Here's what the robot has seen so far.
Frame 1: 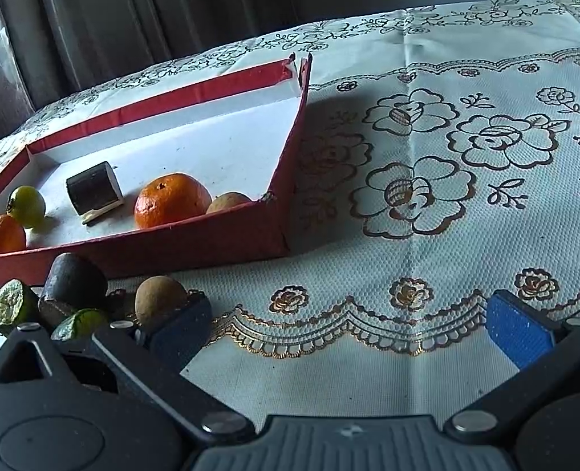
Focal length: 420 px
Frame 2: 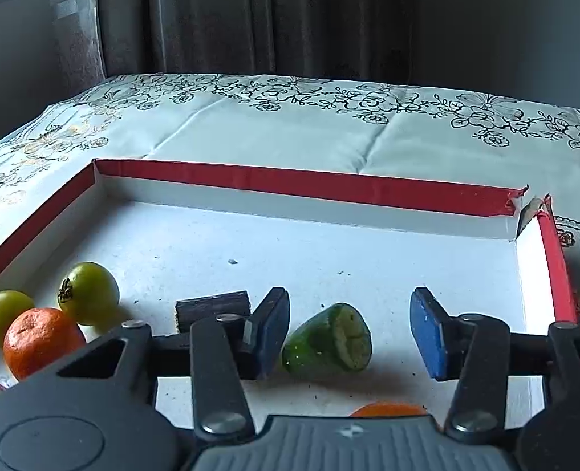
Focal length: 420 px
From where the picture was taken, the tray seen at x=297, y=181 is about 10 inches away.
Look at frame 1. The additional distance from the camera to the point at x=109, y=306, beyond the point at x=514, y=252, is 2 inches.
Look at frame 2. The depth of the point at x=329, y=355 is 6 inches.
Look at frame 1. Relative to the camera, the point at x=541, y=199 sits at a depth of 7 inches.
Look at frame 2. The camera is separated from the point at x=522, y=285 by 8 inches.
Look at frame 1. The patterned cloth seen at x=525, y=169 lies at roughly 8 inches from the camera.
